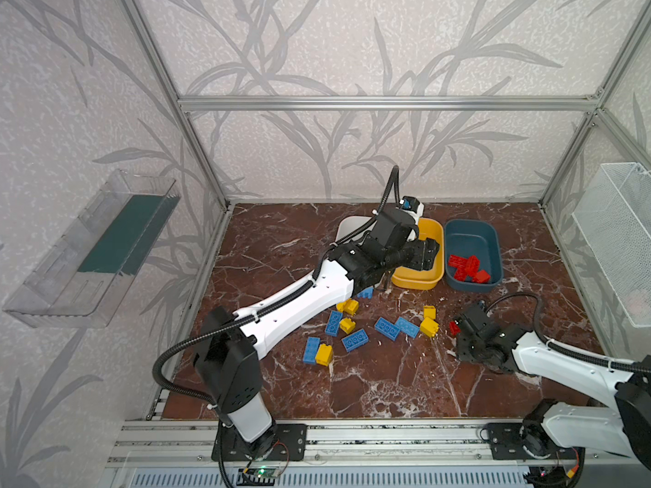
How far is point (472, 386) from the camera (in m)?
0.83
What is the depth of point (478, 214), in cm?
119.8
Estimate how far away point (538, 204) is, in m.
1.25
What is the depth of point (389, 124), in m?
1.04
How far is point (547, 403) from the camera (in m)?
0.68
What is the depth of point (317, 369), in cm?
85.9
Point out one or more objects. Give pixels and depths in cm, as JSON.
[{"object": "blue brick", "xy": [402, 324], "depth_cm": 93.0}, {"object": "blue brick", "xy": [385, 327], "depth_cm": 90.7}, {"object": "yellow brick", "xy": [429, 325], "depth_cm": 90.3}]
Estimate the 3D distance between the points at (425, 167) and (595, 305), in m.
0.68
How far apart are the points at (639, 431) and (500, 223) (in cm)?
81.5
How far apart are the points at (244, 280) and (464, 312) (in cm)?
66.4
